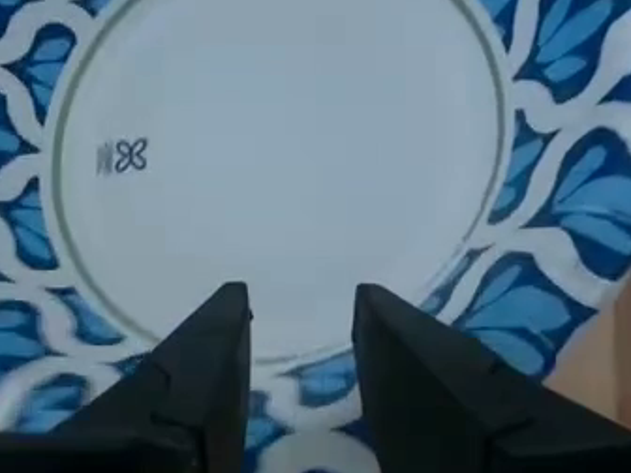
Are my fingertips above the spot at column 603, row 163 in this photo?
No
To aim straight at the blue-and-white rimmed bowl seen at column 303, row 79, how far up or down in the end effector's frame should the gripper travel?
Up 3.0 cm
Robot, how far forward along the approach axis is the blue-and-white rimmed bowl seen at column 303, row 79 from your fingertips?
Approx. 8.6 cm
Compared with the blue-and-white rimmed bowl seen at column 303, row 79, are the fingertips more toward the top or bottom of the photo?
Bottom
